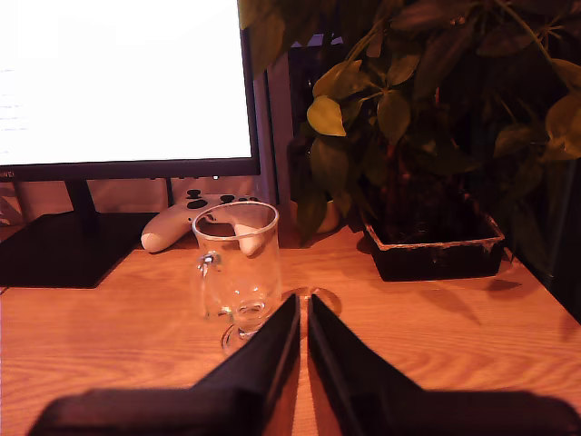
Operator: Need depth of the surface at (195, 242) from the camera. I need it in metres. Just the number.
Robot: 0.518
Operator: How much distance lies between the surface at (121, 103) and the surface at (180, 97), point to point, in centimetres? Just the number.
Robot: 5.9
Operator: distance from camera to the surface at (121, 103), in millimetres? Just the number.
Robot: 392
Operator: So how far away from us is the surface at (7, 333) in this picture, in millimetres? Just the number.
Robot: 377
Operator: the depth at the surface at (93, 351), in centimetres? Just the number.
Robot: 34.7
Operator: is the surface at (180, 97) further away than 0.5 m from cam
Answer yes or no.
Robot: No
